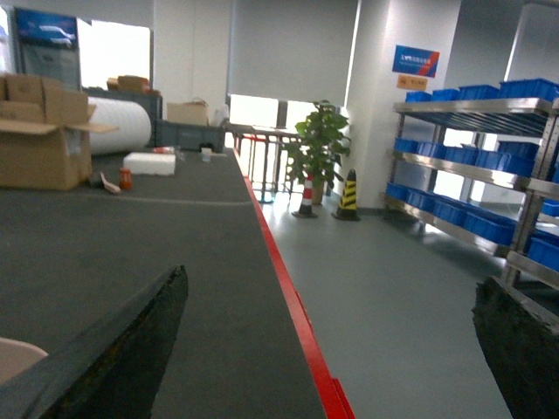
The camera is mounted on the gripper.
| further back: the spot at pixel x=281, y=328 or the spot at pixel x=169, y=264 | the spot at pixel x=169, y=264 |
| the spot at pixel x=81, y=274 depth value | 816 millimeters |
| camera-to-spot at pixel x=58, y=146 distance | 1385 millimeters |
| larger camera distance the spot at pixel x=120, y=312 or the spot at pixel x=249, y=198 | the spot at pixel x=249, y=198 |
